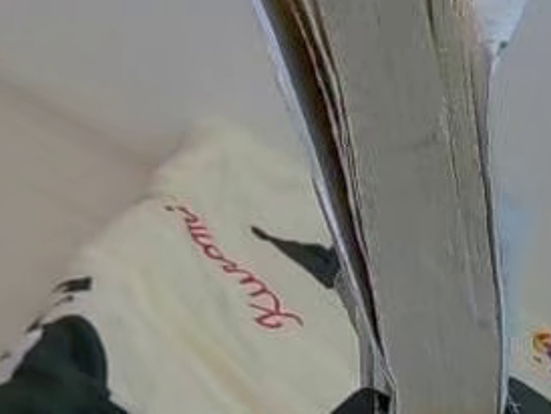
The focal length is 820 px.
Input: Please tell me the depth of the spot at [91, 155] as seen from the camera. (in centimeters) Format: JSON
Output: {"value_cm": 92.3}
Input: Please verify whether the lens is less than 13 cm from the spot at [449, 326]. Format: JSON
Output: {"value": true}
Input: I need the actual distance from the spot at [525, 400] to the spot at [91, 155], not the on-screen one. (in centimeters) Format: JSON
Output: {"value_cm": 86.5}
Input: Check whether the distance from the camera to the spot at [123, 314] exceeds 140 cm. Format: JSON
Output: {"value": false}
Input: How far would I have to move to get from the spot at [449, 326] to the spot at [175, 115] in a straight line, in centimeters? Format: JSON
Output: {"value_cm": 83.2}
